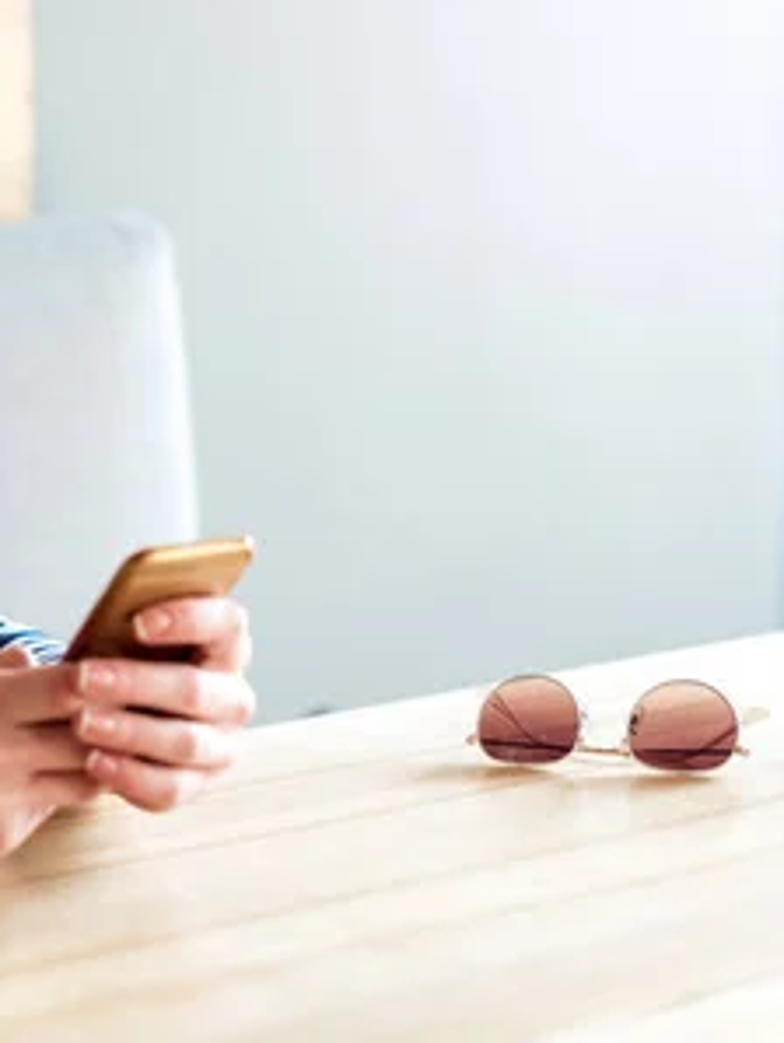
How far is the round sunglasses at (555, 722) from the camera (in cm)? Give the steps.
Endpoints: (476, 717), (743, 726)
Real size ≈ 13.0 cm
Size in pixels = √((743 − 476)² + (726 − 717)²) = 267 px
Focal length ≈ 2970 px
Depth = focal length × real size ÷ size in pixels = 2970 × 13.0 ÷ 267 = 144.6 cm
